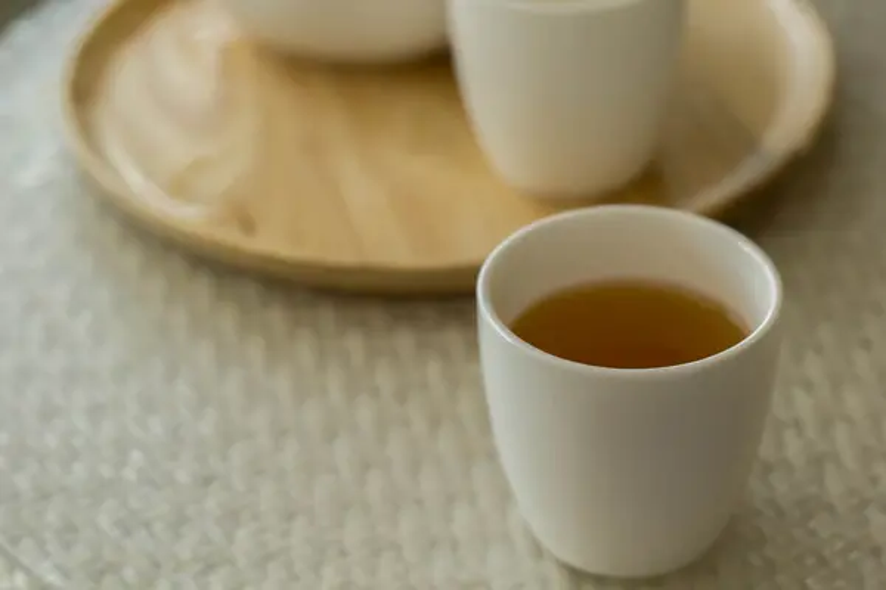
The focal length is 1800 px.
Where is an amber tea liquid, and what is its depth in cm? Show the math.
Location: (629, 325)
Edges: (511, 325), (747, 331)
Size in the image = sqrt((747 - 511)**2 + (331 - 325)**2) = 236 px
Physical size ~ 6.1 cm
Depth = focal length * physical size / size in the image = 1800 * 6.1 / 236 = 46.5 cm
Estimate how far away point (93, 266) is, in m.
0.579
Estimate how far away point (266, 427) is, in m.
0.506
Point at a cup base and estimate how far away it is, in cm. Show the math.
Location: (632, 571)
Edges: (554, 558), (715, 545)
Size in the image = sqrt((715 - 554)**2 + (558 - 545)**2) = 162 px
Physical size ~ 4.1 cm
Depth = focal length * physical size / size in the image = 1800 * 4.1 / 162 = 45.6 cm
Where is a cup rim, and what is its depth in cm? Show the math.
Location: (632, 372)
Edges: (476, 292), (783, 295)
Size in the image = sqrt((783 - 476)**2 + (295 - 292)**2) = 307 px
Physical size ~ 7.5 cm
Depth = focal length * physical size / size in the image = 1800 * 7.5 / 307 = 44.0 cm
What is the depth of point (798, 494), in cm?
47.6
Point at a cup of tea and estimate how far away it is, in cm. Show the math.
Location: (628, 379)
Edges: (625, 574), (628, 205)
Size in the image = sqrt((628 - 625)**2 + (574 - 205)**2) = 369 px
Physical size ~ 9.1 cm
Depth = focal length * physical size / size in the image = 1800 * 9.1 / 369 = 44.4 cm
